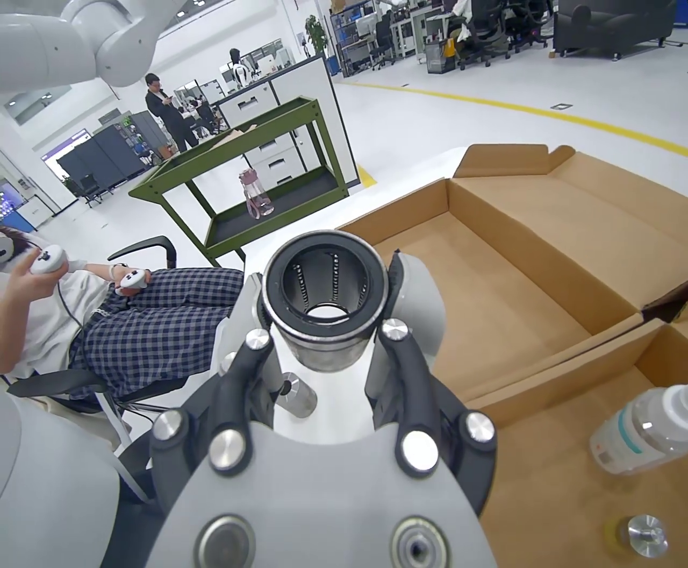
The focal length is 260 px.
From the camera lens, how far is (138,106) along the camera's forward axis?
16.490ft

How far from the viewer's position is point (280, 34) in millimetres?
5225

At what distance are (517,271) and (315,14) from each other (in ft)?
23.232

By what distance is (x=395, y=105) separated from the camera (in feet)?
10.911

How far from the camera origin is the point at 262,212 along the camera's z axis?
1.182 m

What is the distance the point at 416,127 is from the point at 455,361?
9.139ft

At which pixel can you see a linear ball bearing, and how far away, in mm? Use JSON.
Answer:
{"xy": [322, 343], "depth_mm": 96}

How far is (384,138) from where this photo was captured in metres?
2.602

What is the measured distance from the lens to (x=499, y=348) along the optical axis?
0.277m

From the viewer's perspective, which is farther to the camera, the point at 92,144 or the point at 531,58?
the point at 92,144

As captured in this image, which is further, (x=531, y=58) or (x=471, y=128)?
(x=531, y=58)

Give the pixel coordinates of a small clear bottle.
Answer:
(639, 425)

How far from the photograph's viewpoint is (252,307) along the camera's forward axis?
0.339 feet

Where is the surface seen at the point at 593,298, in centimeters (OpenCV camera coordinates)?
(25.1, 2.4, 23.1)

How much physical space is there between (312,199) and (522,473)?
1.059 metres

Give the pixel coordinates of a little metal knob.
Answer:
(642, 534)

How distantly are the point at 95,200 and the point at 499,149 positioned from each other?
6865mm

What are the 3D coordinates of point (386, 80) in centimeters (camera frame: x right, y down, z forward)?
(94.5, -359.1, 460.4)

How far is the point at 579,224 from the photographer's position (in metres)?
0.295

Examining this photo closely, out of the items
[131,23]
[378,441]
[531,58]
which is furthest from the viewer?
[531,58]
